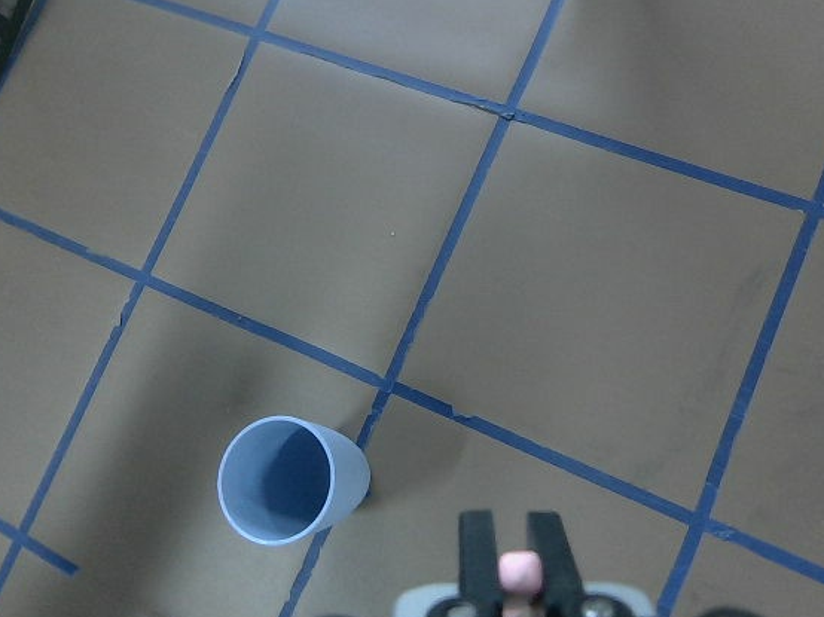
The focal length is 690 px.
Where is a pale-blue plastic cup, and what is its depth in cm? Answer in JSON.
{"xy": [292, 476], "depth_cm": 52.1}
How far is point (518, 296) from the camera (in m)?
0.526
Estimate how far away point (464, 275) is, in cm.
53.7
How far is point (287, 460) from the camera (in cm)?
51.2
